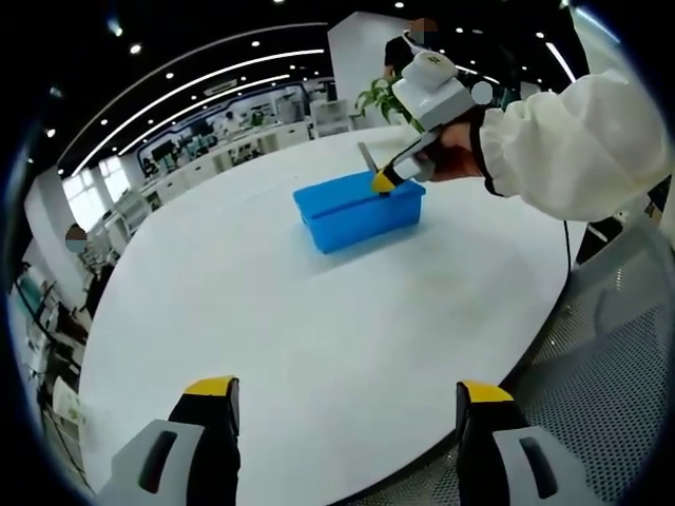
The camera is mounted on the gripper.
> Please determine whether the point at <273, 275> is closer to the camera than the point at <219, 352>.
No
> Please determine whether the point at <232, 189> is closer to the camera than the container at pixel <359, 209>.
No
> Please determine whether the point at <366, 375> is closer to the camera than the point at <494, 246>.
Yes
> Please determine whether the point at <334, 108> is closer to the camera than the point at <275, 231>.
No
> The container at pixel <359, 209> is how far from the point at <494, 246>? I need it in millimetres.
190 millimetres
